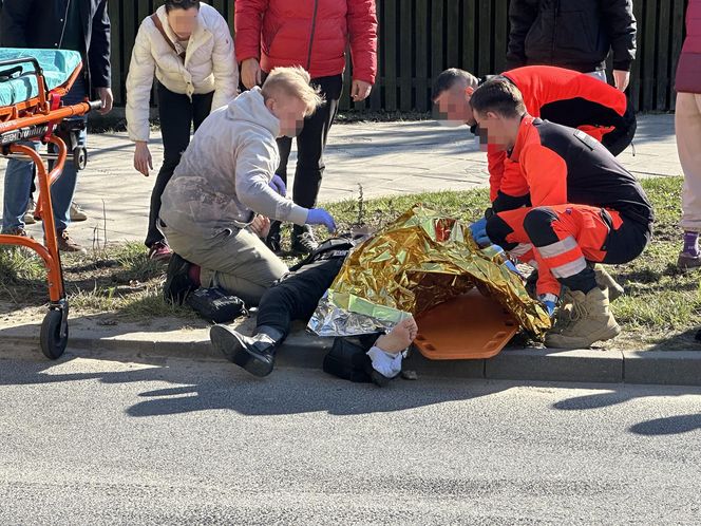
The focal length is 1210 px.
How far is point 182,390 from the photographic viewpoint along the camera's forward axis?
5195mm

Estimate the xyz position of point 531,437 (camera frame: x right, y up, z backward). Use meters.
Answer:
(0.70, -0.67, -4.64)

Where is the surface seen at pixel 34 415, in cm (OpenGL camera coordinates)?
(-127, -61, -485)

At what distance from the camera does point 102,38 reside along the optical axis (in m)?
7.57

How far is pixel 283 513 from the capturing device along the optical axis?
3.90 m

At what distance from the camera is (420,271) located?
5.45m

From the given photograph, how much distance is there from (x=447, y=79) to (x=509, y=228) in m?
0.83

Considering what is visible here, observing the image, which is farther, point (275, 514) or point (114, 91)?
point (114, 91)

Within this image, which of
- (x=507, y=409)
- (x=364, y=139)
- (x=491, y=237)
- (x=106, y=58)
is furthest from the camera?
(x=364, y=139)

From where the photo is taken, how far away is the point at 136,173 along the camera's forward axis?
32.9ft

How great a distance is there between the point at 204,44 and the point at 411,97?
23.9 ft

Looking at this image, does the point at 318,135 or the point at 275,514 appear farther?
the point at 318,135

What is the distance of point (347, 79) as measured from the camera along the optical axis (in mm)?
13891

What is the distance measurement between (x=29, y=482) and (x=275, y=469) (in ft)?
2.78

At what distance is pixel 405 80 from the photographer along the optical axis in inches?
550

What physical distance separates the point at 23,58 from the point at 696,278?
146 inches

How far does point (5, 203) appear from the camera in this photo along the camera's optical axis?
725cm

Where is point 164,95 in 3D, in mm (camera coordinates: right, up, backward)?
(-1099, 987, -7125)

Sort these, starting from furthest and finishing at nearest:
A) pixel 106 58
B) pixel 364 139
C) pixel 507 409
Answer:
1. pixel 364 139
2. pixel 106 58
3. pixel 507 409

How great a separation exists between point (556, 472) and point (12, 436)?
205 cm

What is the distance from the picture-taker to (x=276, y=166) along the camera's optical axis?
19.7 ft

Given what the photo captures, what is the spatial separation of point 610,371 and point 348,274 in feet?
4.10
